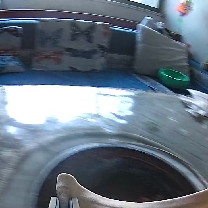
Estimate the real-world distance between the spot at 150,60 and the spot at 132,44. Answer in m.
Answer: approximately 0.23 metres
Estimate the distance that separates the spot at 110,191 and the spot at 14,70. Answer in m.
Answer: approximately 1.39 metres
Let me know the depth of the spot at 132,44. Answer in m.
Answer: approximately 1.96 metres
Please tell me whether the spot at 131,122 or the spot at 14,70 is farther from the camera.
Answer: the spot at 14,70
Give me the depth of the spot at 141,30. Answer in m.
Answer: approximately 1.92 metres
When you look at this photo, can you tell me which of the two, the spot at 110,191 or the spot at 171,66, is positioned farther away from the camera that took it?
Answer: the spot at 171,66
